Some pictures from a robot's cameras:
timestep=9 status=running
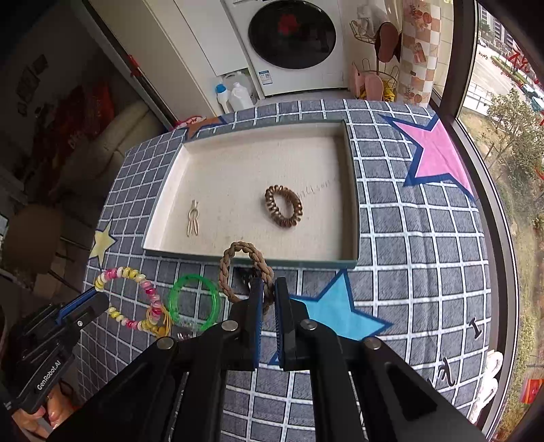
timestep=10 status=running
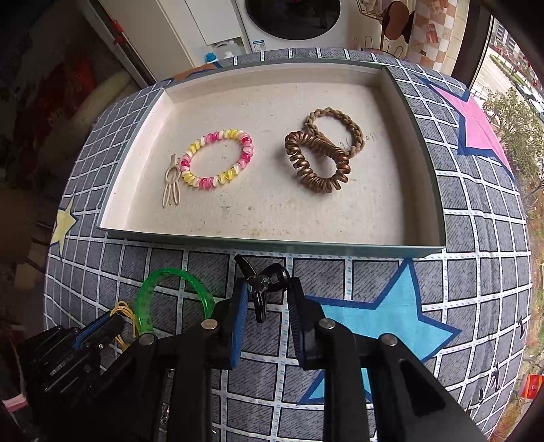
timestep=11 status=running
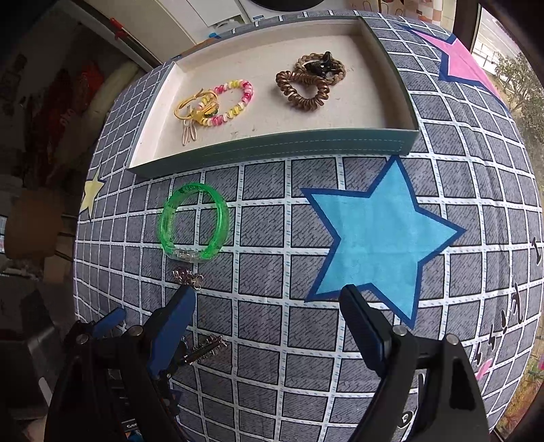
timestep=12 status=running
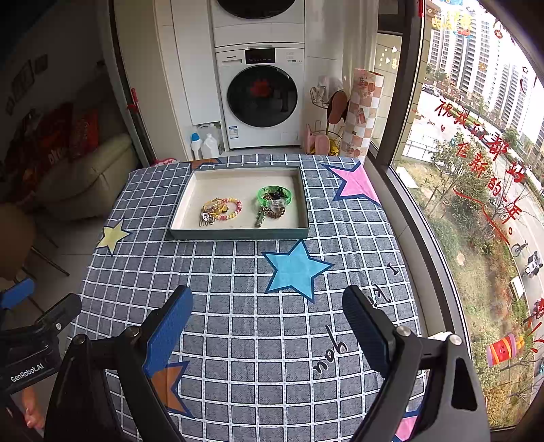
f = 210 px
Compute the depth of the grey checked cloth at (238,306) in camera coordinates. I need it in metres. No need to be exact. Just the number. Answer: 0.34
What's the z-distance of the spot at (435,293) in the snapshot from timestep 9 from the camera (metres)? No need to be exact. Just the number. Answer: 0.17
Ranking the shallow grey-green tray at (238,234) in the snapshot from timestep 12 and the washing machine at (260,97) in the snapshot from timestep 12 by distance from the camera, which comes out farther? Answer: washing machine
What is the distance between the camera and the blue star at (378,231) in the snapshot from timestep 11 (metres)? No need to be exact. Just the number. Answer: 0.14
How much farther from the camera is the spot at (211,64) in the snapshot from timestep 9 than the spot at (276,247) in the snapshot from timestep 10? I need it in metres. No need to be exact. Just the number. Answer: 0.87
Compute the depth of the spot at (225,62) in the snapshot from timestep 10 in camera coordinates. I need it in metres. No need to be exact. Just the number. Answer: 0.25
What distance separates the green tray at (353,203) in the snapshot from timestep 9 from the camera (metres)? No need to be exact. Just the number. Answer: 0.23
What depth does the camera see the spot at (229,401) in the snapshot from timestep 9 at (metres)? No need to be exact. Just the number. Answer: 0.19
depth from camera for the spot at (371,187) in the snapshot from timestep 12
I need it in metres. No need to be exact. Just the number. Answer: 0.52
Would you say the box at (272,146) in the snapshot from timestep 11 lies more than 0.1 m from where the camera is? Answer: Yes.
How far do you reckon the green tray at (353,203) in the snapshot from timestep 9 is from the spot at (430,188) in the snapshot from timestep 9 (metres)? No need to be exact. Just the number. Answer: 0.13
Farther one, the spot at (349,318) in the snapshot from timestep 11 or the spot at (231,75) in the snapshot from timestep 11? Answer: spot at (231,75) in the snapshot from timestep 11
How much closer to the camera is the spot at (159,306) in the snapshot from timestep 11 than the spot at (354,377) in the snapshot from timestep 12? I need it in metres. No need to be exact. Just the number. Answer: 0.06
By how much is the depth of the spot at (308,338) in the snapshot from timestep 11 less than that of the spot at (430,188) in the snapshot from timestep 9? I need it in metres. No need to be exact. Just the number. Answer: 0.08
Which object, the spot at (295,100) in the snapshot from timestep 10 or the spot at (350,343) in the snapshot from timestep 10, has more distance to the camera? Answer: spot at (295,100) in the snapshot from timestep 10
